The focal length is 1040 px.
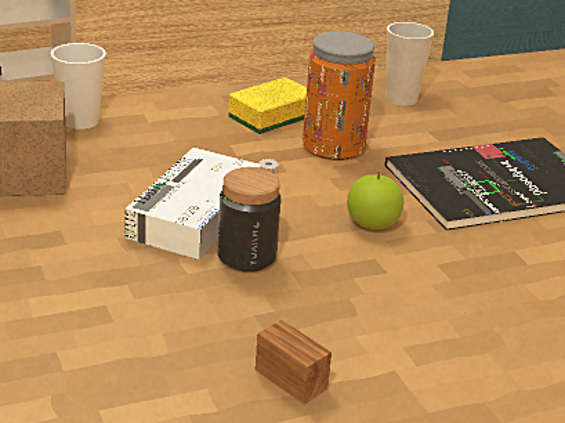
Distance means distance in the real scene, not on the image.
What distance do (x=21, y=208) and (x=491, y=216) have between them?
1.770 ft

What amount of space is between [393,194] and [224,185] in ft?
0.68

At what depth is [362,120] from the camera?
4.306ft

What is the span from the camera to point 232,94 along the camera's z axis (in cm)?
140.2

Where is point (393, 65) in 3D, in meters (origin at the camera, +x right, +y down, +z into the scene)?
(0.155, -0.205, 1.463)

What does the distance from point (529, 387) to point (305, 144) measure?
48.7cm

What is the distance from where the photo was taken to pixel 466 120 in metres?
1.46

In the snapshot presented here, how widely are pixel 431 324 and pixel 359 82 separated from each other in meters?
0.36

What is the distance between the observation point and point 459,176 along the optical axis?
1290mm

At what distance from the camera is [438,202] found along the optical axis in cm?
123.0

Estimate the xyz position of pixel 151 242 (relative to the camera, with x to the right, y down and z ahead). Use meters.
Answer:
(-0.142, 0.034, 1.130)

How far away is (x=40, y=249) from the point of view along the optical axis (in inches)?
43.83

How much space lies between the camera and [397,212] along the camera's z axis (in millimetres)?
1167

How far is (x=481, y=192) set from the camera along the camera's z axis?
4.123 ft

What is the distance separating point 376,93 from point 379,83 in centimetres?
3.7

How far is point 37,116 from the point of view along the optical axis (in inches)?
45.97

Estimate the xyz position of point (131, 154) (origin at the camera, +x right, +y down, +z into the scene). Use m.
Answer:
(-0.189, -0.072, 1.311)
